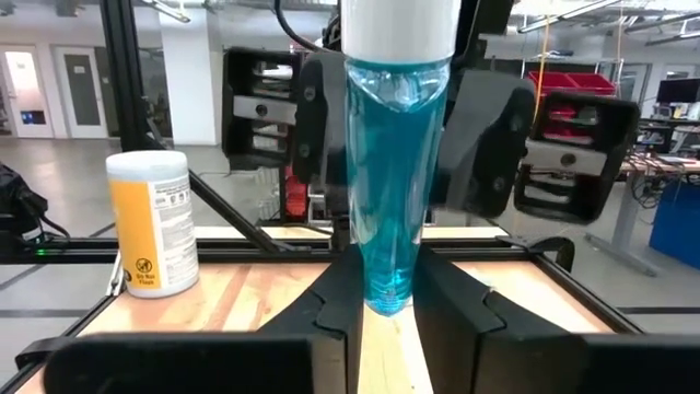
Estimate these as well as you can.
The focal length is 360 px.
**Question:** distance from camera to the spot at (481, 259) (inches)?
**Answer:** 26.9 inches

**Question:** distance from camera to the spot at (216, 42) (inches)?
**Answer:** 198.7 inches

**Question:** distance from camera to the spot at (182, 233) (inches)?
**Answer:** 21.3 inches

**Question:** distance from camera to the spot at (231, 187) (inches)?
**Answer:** 154.0 inches

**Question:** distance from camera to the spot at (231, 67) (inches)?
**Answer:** 7.0 inches

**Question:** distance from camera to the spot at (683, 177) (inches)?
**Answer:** 101.5 inches

